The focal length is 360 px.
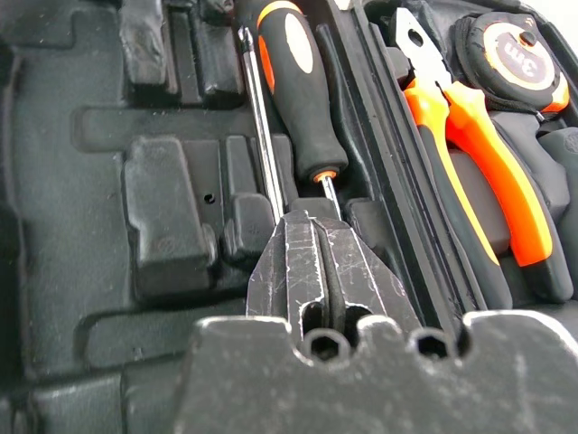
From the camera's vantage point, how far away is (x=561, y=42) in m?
0.202

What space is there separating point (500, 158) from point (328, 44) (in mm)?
89

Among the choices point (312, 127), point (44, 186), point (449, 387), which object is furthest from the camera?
point (312, 127)

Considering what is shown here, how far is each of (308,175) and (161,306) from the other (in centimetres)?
6.8

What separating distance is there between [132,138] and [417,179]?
10.7 centimetres

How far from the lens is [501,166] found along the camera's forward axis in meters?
0.152

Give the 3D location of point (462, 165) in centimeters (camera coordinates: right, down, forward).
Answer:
(7.8, -2.2, 15.6)

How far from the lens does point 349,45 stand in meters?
0.150

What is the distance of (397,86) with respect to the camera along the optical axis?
0.483 ft

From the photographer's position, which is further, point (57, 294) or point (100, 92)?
point (100, 92)

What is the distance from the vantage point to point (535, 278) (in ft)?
0.467

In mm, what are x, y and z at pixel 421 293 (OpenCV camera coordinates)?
(45, 26, 118)

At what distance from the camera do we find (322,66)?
0.150m

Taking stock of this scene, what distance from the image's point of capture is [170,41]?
13.9cm

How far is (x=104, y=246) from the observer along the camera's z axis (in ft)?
0.370

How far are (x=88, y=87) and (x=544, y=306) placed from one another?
196 millimetres

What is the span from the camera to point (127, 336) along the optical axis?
4.03 inches

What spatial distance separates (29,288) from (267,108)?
0.102 metres

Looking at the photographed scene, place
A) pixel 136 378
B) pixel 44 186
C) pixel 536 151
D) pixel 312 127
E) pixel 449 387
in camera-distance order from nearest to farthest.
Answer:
pixel 449 387
pixel 136 378
pixel 44 186
pixel 312 127
pixel 536 151

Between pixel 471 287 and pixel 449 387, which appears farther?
pixel 471 287

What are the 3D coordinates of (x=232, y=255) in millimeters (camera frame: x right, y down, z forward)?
(-16, 12, 111)

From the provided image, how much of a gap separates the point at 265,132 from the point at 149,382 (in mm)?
90

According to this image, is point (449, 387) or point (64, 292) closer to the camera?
point (449, 387)
